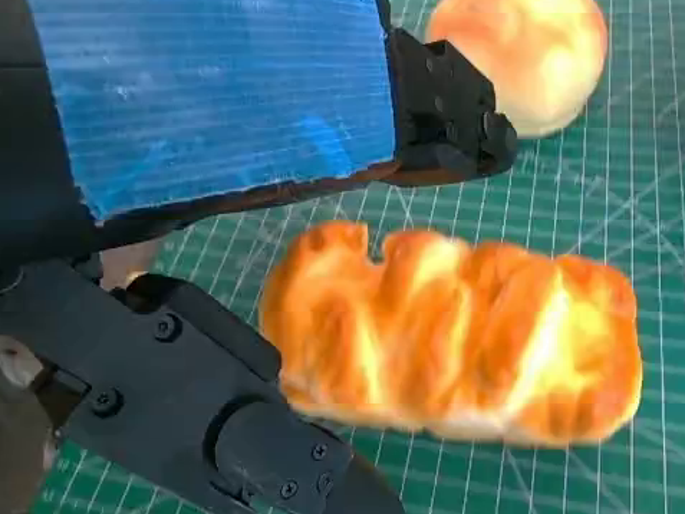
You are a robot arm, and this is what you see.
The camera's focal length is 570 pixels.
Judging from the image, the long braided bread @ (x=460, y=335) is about 4.2 in long.
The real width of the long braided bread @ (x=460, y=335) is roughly 2.3 in.
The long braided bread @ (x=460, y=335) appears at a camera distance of 6.0 in.
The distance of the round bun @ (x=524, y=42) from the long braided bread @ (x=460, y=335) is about 5.0 in.
